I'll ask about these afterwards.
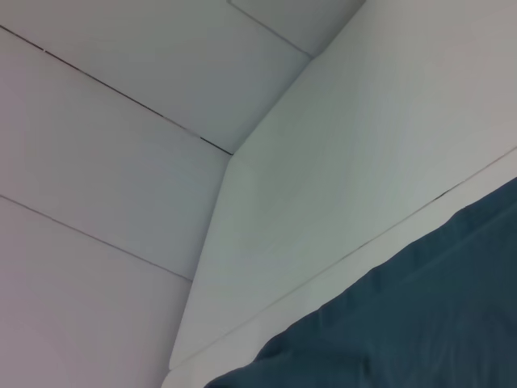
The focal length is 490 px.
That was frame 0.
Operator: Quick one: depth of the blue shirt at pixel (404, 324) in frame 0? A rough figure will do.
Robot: 41 cm
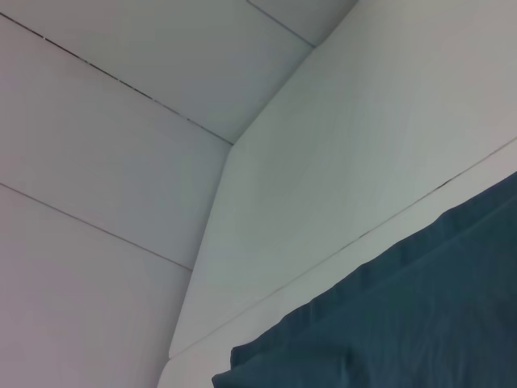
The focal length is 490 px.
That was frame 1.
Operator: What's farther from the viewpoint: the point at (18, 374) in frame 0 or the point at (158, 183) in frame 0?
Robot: The point at (158, 183) in frame 0
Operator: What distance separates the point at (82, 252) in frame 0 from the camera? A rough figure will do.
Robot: 103 cm
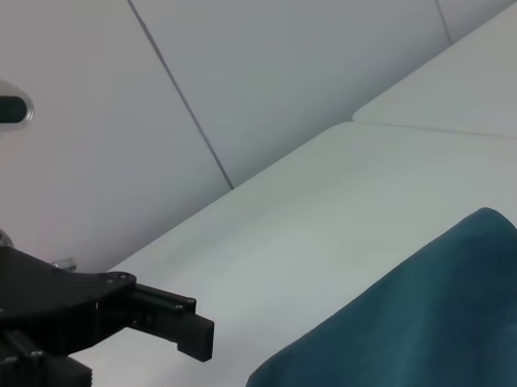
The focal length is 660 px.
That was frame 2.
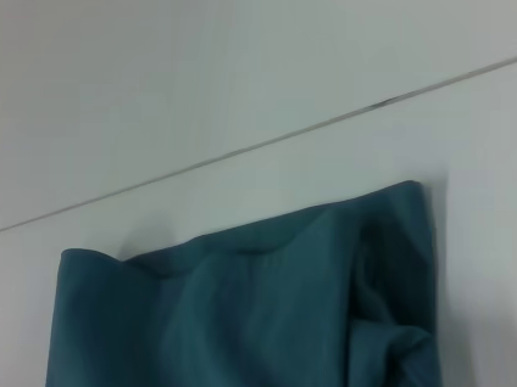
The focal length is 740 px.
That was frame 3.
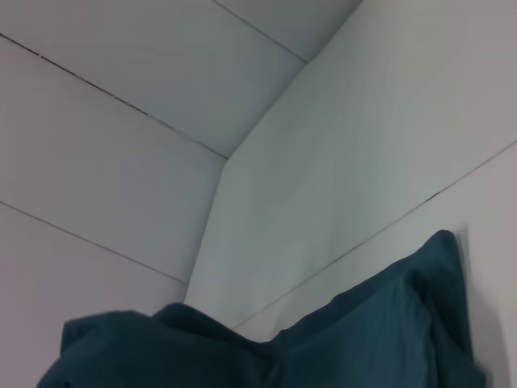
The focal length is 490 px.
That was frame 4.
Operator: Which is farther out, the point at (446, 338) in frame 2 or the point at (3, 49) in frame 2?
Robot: The point at (3, 49) in frame 2
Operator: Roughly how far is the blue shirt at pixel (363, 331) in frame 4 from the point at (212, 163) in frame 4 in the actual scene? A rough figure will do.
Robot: 92 cm
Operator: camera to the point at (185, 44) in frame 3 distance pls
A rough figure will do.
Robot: 56 cm
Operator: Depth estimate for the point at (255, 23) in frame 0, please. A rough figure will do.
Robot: 101 cm
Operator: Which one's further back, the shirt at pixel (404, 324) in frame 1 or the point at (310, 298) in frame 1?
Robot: The point at (310, 298) in frame 1
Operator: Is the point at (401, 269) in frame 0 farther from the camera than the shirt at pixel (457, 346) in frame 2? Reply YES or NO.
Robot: YES
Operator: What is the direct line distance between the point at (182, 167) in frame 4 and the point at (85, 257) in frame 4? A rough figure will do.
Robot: 34 cm
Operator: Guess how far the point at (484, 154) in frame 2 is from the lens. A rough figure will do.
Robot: 59 cm
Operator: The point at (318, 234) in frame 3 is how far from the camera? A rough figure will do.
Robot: 41 cm
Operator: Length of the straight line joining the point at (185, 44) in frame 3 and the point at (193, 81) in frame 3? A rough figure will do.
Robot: 4 cm
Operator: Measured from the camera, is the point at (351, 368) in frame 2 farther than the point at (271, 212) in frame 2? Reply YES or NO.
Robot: NO
